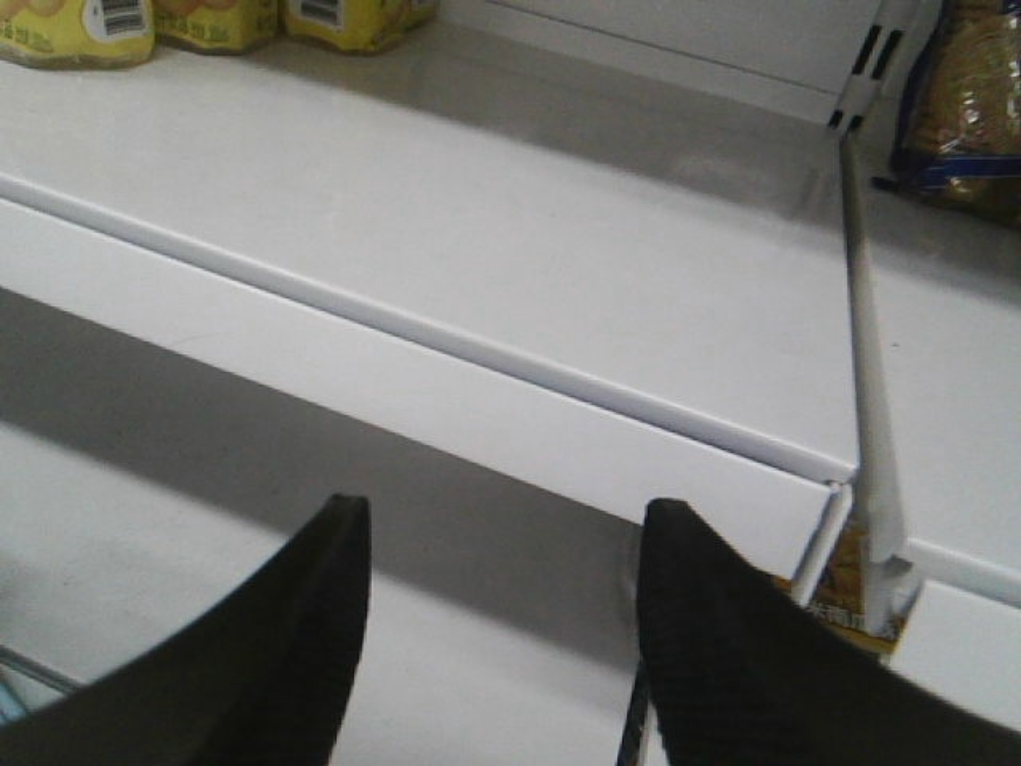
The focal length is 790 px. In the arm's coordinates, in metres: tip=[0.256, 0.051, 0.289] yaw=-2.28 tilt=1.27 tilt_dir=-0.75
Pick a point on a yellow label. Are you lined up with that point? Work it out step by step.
Yellow label: pixel (43, 32)
Going straight down, the gripper lands at: (480, 677)
Gap right in the image ≈ -0.185 m
Gap up in the image ≈ 0.259 m
Image right, in the arm's axes = (cos(yaw), sin(yaw)) = (cos(-2.28), sin(-2.28)) = (-0.651, -0.759)
Image up, in the arm's axes = (-sin(yaw), cos(yaw)) = (0.759, -0.651)
Move = gap right · image right + gap up · image up = -0.185 · (-0.651, -0.759) + 0.259 · (0.759, -0.651) = (0.317, -0.028) m
Target = tip + move = (0.256, 0.051) + (0.317, -0.028) = (0.573, 0.023) m
Length of the move = √(0.317² + (-0.028)²) = 0.318 m
Lined up (within 0.02 m)? 0.318 ≥ 0.02, so no
